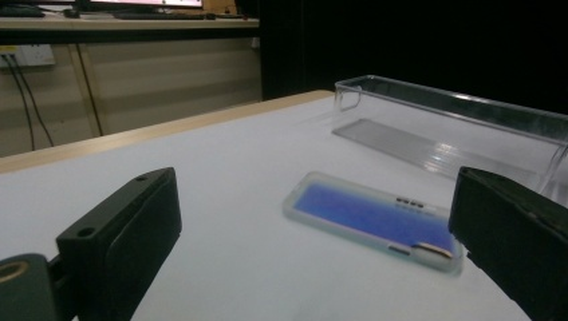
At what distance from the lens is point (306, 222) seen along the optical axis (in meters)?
0.254

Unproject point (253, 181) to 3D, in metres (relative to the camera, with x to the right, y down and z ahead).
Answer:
(-0.032, 0.022, 0.308)

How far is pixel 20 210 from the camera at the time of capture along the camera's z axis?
0.811 ft

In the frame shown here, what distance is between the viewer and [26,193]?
0.268 meters

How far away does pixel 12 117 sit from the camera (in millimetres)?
1107

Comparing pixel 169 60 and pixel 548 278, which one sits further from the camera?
pixel 169 60

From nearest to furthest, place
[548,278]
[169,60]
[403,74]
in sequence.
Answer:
[548,278], [403,74], [169,60]

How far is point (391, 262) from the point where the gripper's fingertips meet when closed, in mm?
145

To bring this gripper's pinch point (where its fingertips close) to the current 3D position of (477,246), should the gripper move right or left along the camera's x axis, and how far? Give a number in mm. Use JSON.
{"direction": "right", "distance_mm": 45}

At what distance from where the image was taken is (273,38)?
139.1 centimetres

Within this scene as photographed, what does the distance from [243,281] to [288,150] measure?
0.676ft

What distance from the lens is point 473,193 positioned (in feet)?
0.271

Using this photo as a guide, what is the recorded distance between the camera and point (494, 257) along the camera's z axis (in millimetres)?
75

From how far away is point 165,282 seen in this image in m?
0.194

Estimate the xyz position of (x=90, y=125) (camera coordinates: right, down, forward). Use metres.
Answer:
(-0.888, -0.164, 1.323)

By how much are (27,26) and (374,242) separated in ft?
4.102

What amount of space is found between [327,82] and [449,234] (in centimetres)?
122.9

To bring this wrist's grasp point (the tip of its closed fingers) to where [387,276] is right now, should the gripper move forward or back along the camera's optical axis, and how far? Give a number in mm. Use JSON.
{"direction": "forward", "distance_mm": 94}

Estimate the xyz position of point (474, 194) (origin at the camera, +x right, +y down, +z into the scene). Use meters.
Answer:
(0.054, 0.010, 0.082)

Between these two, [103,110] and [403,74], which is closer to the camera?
[403,74]

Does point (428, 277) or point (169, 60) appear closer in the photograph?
point (428, 277)

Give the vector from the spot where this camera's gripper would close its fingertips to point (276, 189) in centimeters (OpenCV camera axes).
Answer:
(-1.7, 2.2, 18.5)

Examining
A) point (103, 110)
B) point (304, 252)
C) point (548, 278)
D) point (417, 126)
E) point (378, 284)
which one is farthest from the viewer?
point (103, 110)

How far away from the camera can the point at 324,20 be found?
4.272ft

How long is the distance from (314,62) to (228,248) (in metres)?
1.344

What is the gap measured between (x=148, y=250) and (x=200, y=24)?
1.351 metres

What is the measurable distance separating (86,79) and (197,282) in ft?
4.541
